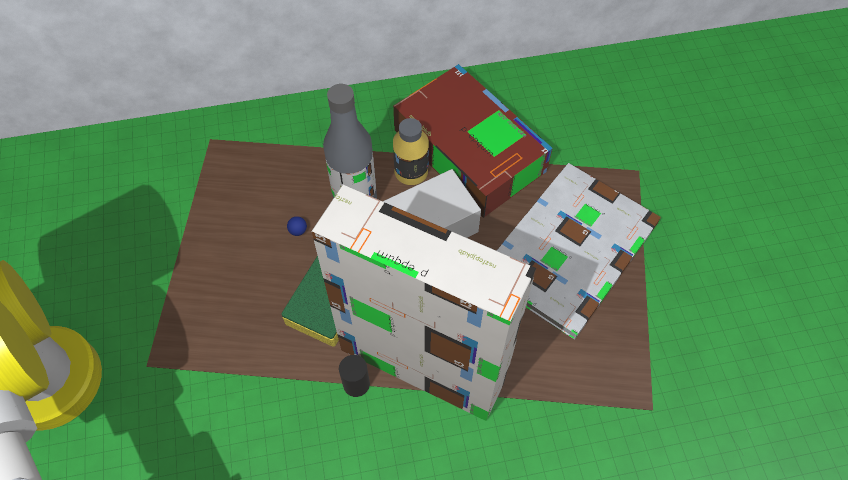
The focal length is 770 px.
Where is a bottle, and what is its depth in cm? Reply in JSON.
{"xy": [410, 152], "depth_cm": 102.9}
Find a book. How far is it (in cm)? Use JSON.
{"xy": [577, 246], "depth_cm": 102.6}
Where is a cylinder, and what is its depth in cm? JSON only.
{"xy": [354, 375], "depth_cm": 89.6}
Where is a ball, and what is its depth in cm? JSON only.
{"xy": [296, 226], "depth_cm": 103.1}
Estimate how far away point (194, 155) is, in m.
1.119
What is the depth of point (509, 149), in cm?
105.3
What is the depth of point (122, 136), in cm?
113.6
